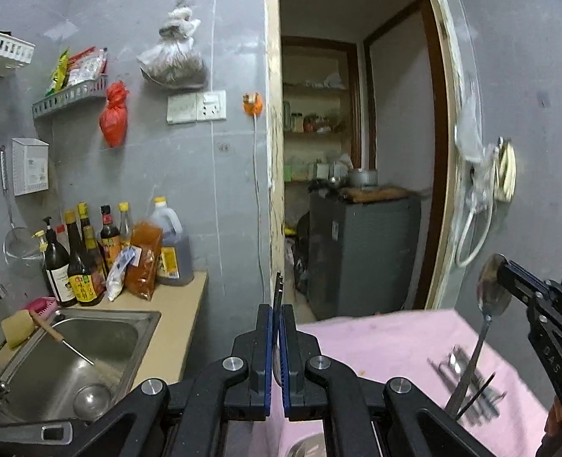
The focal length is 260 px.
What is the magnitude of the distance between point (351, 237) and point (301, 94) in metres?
1.337

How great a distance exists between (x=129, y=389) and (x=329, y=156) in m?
2.057

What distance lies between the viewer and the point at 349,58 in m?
1.727

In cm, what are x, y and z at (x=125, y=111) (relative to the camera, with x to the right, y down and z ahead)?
(-42.8, -33.4, 58.1)

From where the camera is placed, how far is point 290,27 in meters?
1.594

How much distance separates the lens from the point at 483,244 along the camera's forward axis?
2.678 feet

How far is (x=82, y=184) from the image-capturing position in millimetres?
649

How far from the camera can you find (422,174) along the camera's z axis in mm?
1258

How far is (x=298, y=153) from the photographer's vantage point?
6.695 ft

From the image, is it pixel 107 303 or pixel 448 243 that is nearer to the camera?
pixel 107 303

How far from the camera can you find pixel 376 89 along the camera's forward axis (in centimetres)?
162.2

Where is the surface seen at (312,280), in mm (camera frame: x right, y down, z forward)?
(213, 348, 1712)

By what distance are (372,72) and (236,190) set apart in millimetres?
1613

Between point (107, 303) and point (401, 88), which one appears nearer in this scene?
point (107, 303)

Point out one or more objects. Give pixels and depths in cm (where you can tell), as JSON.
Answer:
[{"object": "spoon", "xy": [489, 293], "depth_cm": 16.1}, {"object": "pink cloth", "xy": [396, 344], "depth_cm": 45.2}, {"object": "loose cutlery", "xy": [467, 378]}, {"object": "sink", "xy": [79, 356], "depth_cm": 44.3}, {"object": "fork", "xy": [278, 289]}]

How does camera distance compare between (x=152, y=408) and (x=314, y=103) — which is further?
(x=314, y=103)

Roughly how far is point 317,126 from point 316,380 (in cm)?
208.5

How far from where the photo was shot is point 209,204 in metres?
0.736
